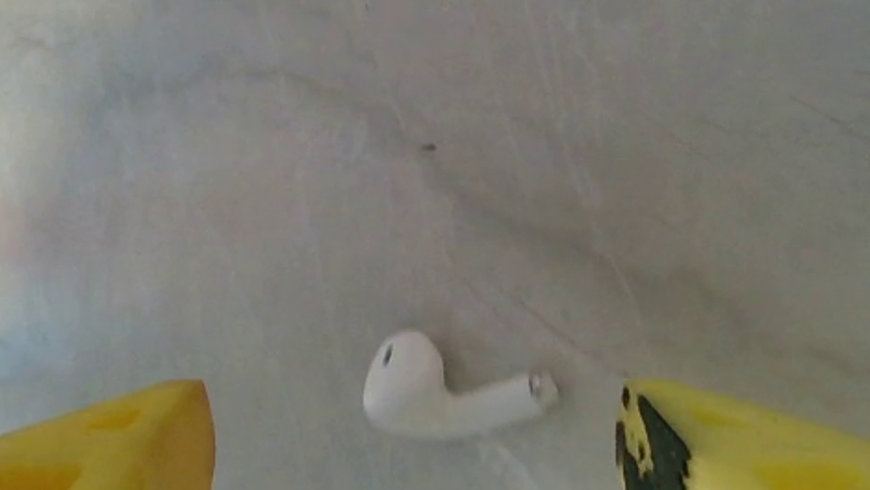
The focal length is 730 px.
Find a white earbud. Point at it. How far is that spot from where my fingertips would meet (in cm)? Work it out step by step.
Where the fingertips would meet: at (412, 418), depth: about 9.3 cm
White earbud: at (436, 386), depth: about 12.6 cm
Forward = object depth - fingertip depth = 12.6 - 9.3 = 3.3 cm
Right of the fingertips: about 0.5 cm
Down from the fingertips: about 0.7 cm
Distance = sqrt(forward^2 + right^2 + down^2) = sqrt(3.3^2 + 0.5^2 + 0.7^2) = 3.4 cm
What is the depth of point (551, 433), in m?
0.12
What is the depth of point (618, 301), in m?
0.11
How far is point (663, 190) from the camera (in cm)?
10.7
